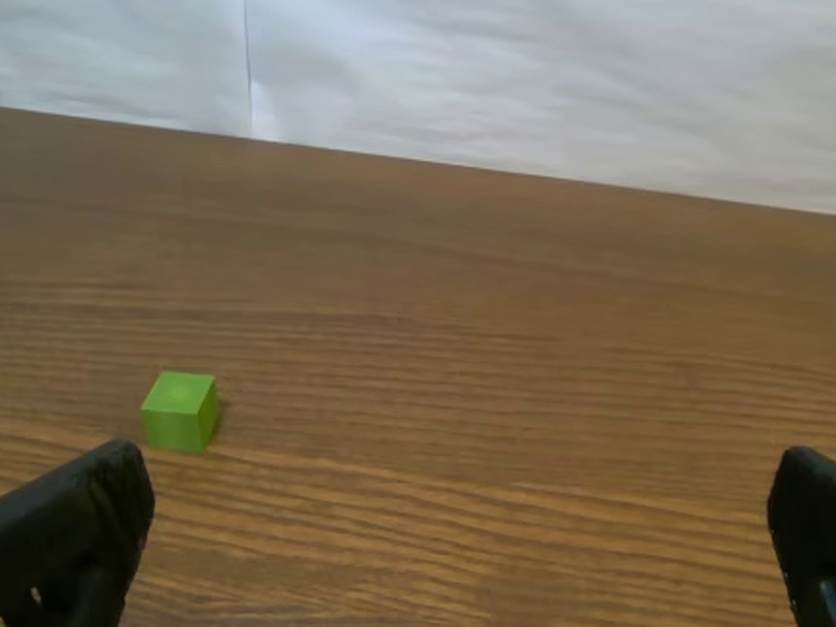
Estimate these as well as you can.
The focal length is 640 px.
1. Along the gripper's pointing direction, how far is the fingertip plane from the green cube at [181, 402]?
16.4cm
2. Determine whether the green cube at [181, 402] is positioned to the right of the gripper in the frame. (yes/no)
no
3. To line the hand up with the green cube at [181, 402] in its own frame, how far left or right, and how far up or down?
left: 13.5cm / down: 11.9cm
